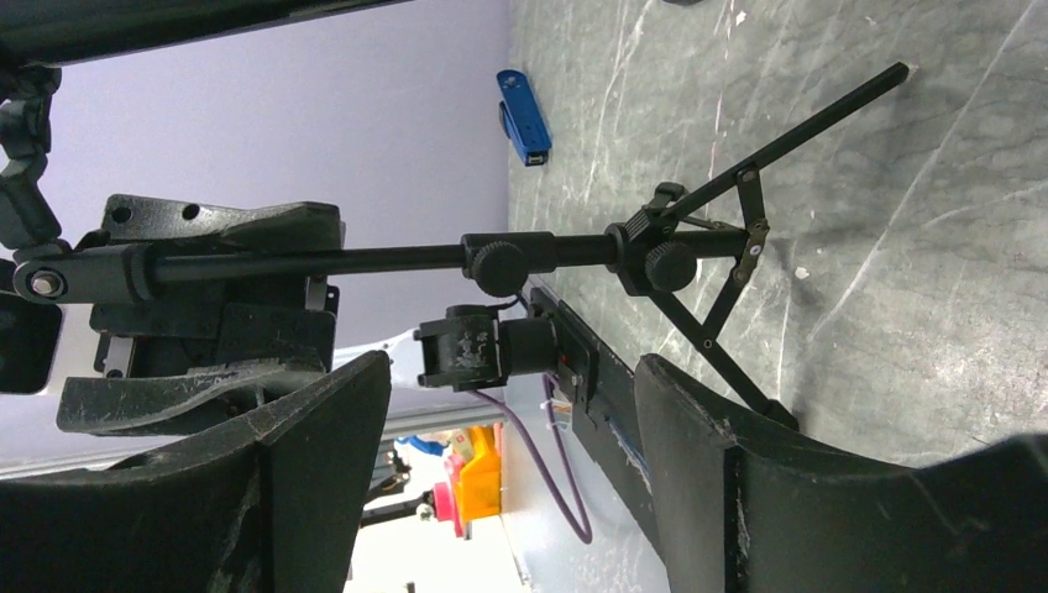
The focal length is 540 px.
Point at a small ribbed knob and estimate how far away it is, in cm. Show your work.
Position in the image: (671, 266)
Edge pixels: (646, 274), (695, 258)
Span in the image = √((695 − 646)² + (274 − 258)²) = 52 px
Real span ≈ 2.1 cm
Distance from the camera = focal length × real span / span in the image = 540 × 2.1 / 52 = 21.8 cm
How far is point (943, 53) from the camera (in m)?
0.187
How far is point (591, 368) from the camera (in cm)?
51.2
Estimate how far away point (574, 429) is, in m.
0.586
